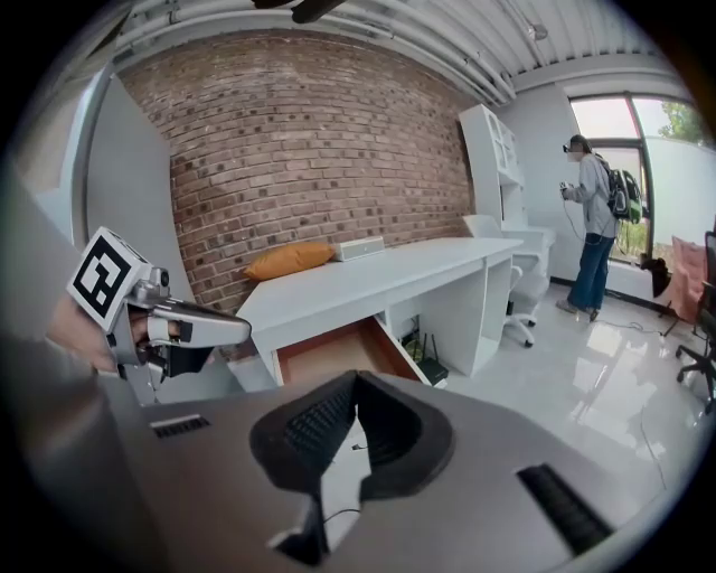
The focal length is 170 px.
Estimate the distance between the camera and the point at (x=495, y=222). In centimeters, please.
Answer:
114.6 centimetres
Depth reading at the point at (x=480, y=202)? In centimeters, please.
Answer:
124.1 centimetres
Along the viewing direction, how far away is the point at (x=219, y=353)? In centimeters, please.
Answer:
67.2 centimetres
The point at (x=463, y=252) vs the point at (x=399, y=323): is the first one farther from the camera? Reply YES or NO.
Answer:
NO
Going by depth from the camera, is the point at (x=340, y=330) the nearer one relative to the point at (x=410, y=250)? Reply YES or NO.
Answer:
YES
